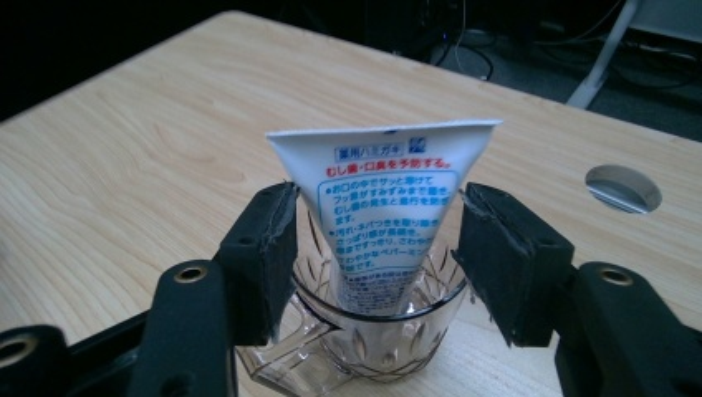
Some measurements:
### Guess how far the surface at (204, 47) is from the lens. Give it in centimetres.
~47.1 cm

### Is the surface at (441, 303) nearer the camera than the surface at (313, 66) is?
Yes

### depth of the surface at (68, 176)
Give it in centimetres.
~32.4 cm

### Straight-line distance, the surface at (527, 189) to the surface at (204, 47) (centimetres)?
~42.7 cm

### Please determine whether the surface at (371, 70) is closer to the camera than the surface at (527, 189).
No

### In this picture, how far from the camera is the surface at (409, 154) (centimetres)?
~8.8 cm

